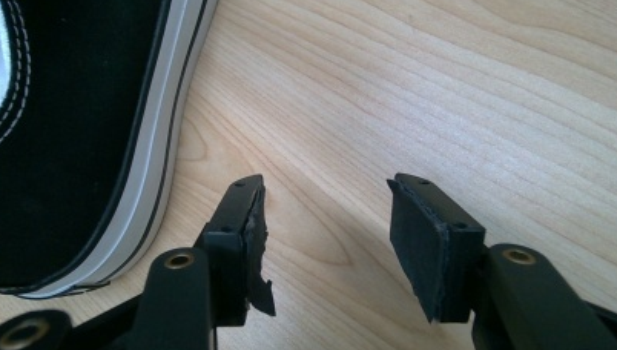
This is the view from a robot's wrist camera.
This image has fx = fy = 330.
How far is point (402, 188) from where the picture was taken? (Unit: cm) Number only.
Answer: 9.1
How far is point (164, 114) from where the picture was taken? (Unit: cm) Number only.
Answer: 13.3
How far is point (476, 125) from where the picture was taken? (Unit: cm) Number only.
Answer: 13.5
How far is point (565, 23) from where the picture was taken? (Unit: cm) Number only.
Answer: 14.0
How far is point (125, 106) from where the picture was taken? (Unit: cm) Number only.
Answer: 11.5
